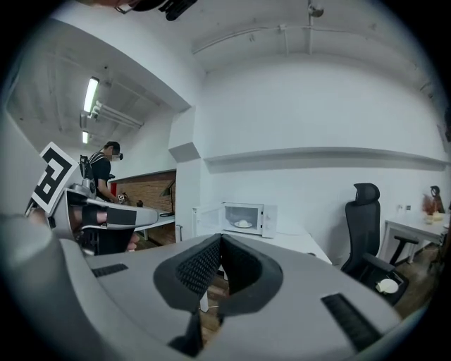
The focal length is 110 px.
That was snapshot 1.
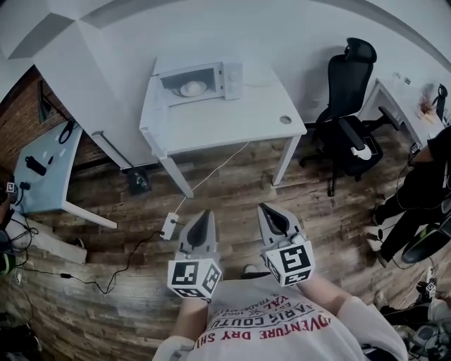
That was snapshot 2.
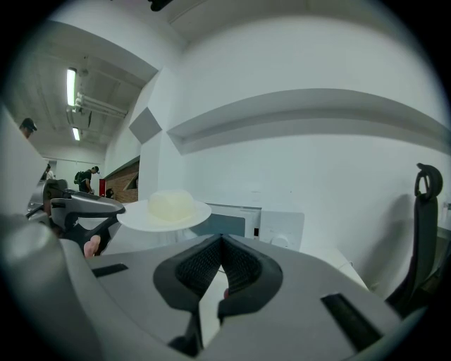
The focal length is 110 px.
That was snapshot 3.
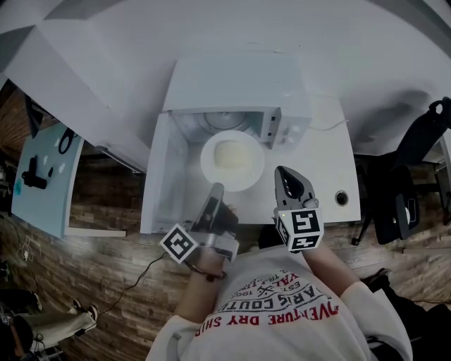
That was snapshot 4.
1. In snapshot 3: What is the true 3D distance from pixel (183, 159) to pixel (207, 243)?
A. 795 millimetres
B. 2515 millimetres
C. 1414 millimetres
A
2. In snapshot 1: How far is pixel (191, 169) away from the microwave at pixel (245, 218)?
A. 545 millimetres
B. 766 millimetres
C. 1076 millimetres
B
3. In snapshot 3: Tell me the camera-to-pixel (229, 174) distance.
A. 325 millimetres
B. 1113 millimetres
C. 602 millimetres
C
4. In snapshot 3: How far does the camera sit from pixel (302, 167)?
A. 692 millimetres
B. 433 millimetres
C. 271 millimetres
B
